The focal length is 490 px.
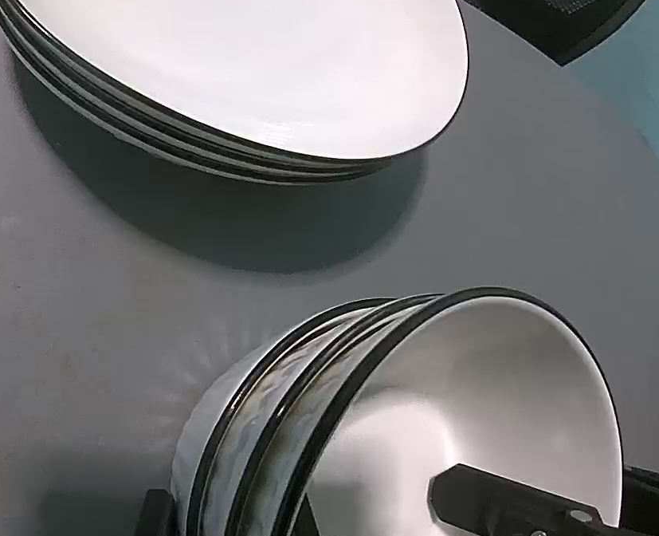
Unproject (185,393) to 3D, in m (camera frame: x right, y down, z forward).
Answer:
(-0.040, 0.035, 0.130)

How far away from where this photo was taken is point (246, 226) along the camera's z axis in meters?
0.15

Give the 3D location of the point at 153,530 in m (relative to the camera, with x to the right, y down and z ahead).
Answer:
(-0.034, 0.052, 0.083)

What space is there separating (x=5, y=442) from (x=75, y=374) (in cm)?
2.7

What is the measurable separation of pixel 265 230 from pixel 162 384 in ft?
0.19

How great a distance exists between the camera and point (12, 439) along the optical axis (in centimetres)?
10.0

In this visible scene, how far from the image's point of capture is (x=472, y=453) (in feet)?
0.49

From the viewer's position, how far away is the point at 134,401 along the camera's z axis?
121mm

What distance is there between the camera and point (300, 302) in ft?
0.52

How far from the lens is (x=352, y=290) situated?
0.558 ft

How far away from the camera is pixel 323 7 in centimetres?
17.5

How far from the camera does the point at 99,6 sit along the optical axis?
0.12 meters

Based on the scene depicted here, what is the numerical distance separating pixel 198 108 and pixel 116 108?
19 mm

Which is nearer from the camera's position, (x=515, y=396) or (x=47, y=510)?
(x=47, y=510)

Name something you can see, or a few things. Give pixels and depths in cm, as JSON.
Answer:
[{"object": "bowls", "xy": [504, 398], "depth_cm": 13.8}, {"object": "plates", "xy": [225, 0], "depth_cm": 15.3}]

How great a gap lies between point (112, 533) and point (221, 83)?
138 millimetres

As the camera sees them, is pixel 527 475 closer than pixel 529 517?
No

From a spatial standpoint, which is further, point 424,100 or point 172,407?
point 424,100
